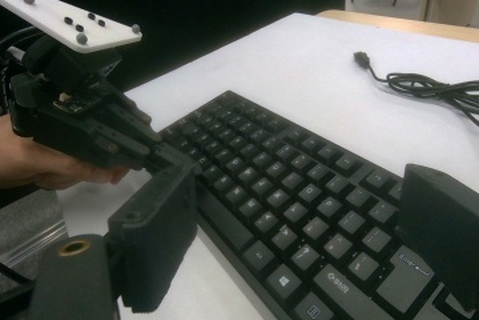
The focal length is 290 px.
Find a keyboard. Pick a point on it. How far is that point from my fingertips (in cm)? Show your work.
Where the fingertips would meet: pixel (293, 177), depth ~ 11.2 cm
Keyboard: pixel (297, 200), depth ~ 21.2 cm
Ahead = object depth - fingertip depth = 21.2 - 11.2 = 10.0 cm
Right of the fingertips ~ 1.1 cm
Down from the fingertips ~ 2.3 cm
Straight-line distance = sqrt(ahead**2 + right**2 + down**2) = sqrt(10.0**2 + 1.1**2 + 2.3**2) = 10.3 cm
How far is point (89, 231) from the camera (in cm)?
25.2
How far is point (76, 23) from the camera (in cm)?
18.7
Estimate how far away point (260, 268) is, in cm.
17.7
